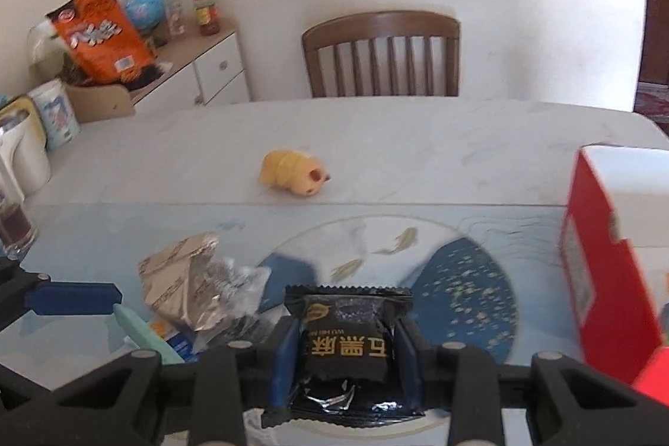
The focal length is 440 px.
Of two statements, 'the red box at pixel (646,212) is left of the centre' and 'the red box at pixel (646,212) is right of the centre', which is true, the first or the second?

the second

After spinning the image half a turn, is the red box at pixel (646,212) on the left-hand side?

yes

